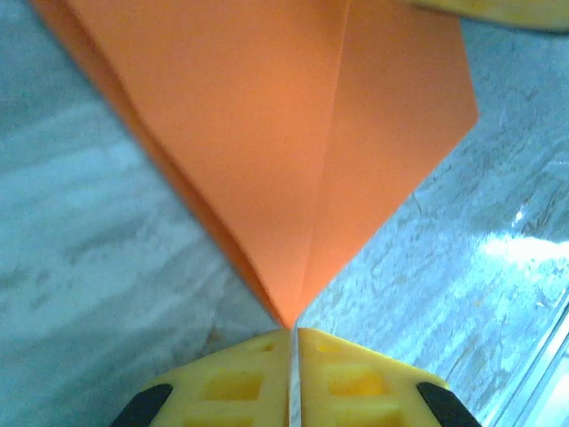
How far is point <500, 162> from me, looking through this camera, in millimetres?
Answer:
139 mm
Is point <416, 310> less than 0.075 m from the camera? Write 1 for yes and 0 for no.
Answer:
0
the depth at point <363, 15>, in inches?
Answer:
3.3 in
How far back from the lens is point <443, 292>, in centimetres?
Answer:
13.5 cm
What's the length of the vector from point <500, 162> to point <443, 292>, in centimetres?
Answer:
5.6 cm
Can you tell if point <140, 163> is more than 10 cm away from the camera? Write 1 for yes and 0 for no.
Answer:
0
